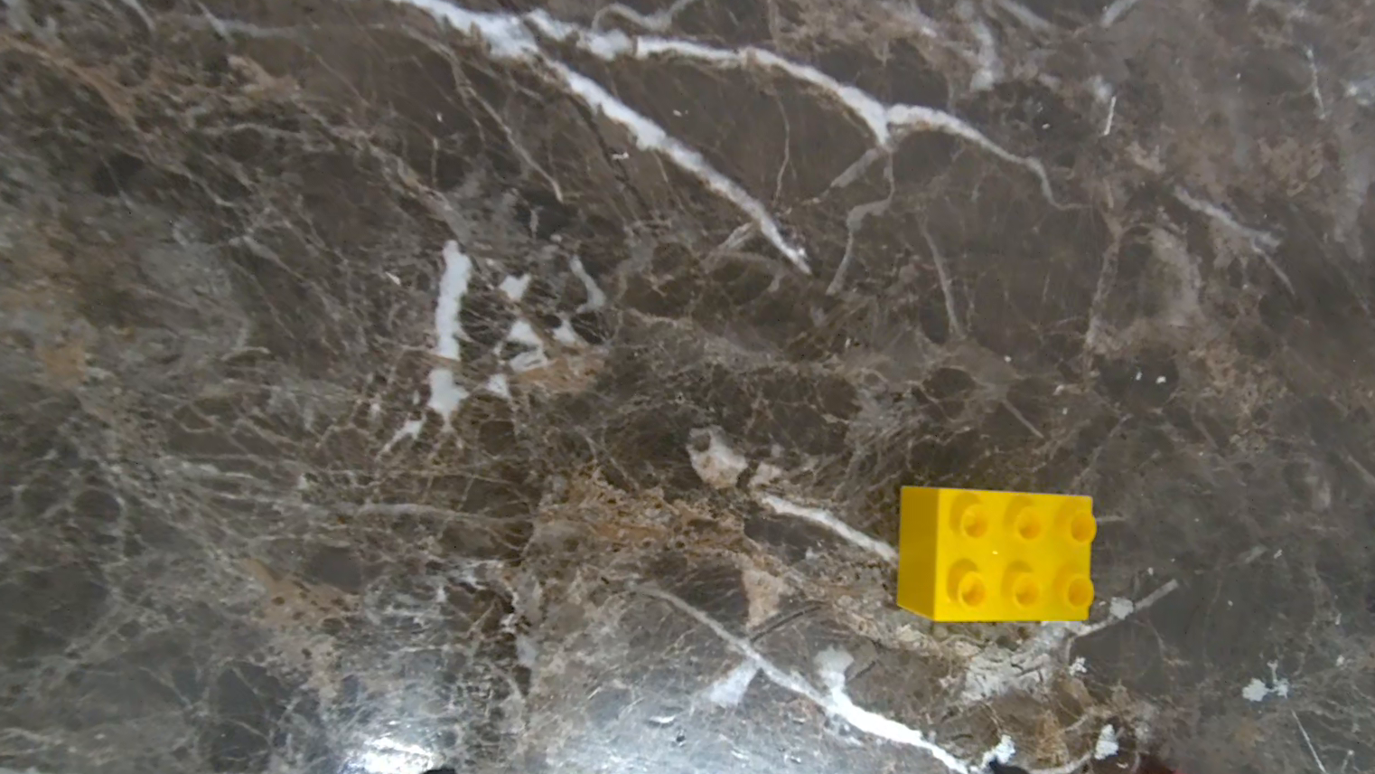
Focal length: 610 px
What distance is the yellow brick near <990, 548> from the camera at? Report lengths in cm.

About 15.6 centimeters.

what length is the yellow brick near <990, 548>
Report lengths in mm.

About 51 millimeters.

